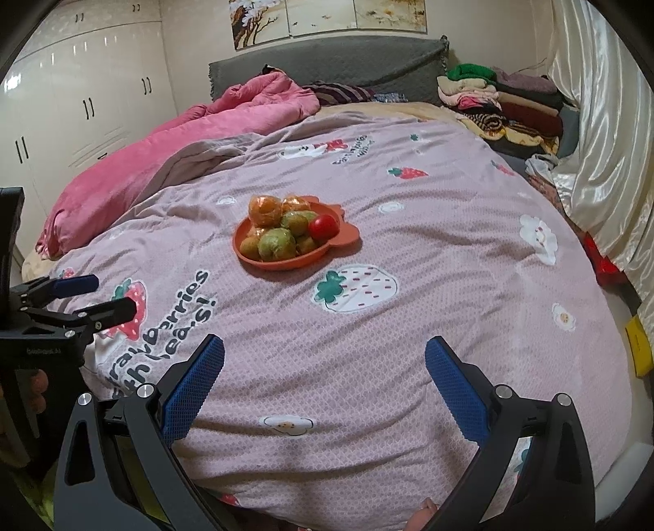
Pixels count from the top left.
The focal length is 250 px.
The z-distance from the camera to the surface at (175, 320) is 23.0 cm.
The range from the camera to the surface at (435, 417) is 14.0 cm.
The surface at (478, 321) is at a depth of 19.0 cm.
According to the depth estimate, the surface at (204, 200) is 40.6 cm from the camera.
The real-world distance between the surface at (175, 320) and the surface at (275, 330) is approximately 11.7 cm.
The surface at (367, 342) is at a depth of 19.0 cm.
